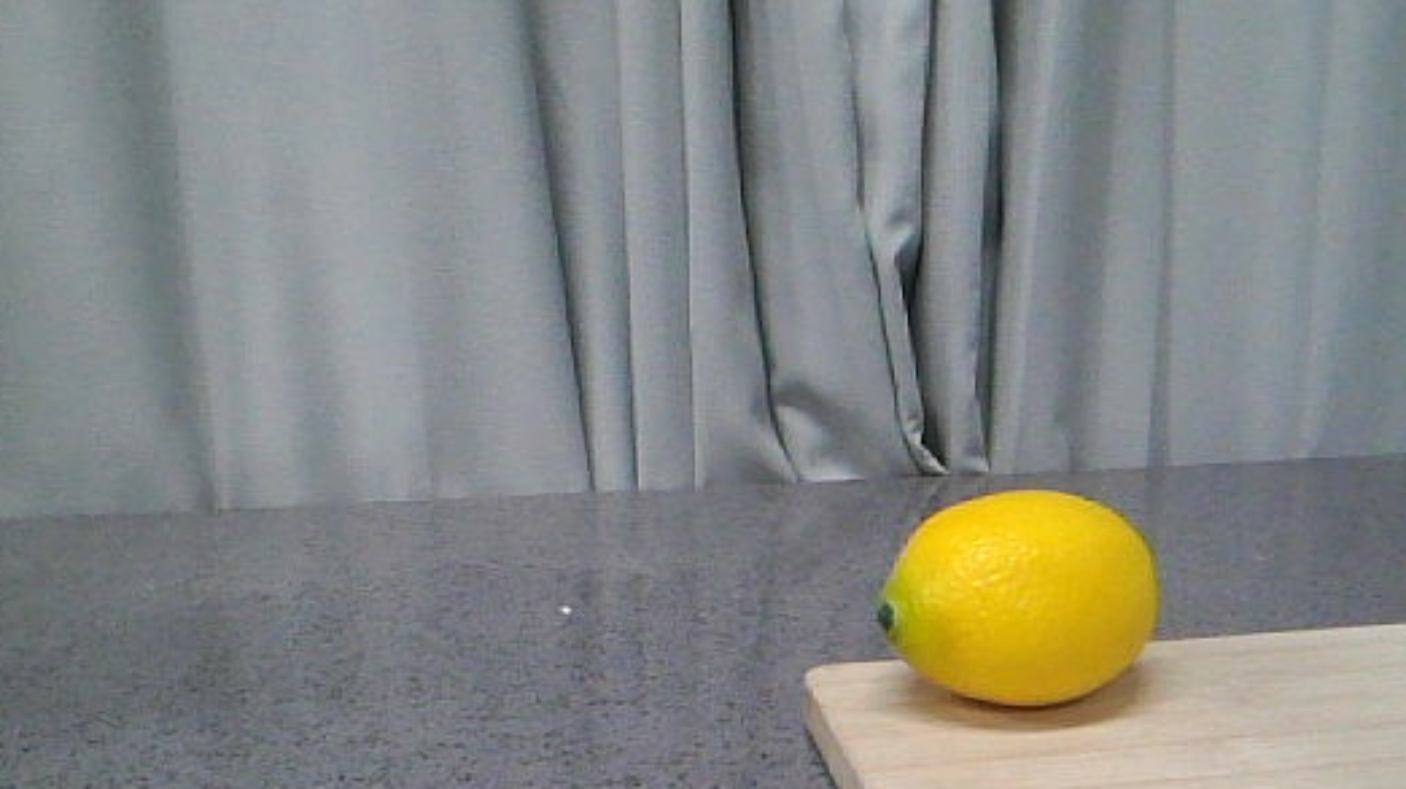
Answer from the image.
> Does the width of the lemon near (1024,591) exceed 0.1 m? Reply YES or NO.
NO
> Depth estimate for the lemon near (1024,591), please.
about 0.373 m
